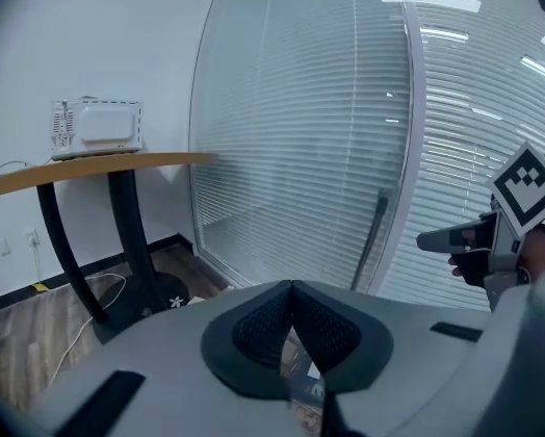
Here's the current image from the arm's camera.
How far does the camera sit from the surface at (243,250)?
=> 77.4 cm
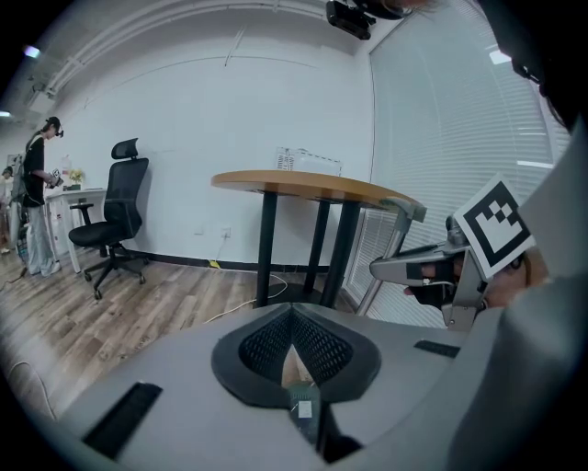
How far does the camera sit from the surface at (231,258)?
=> 114.5 cm
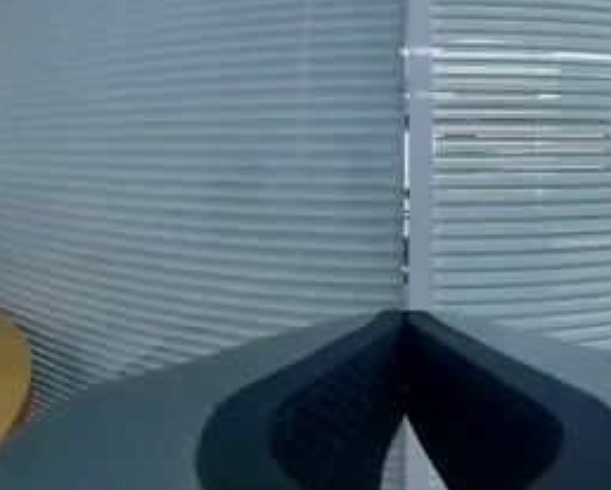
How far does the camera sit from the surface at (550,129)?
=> 36.1 cm
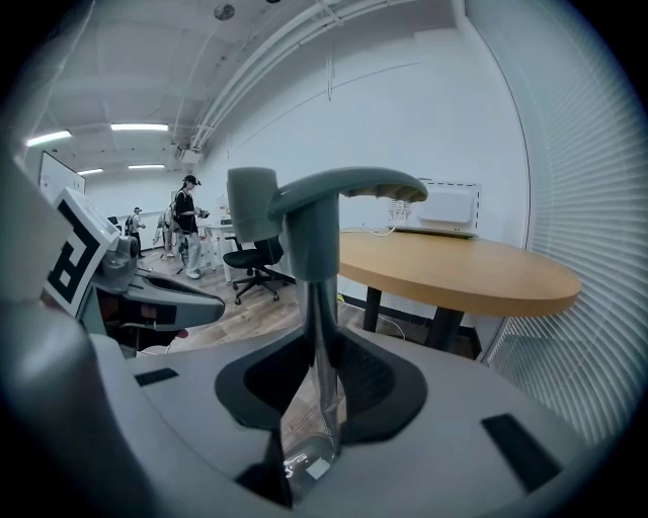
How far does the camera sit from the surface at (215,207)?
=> 261.0 cm
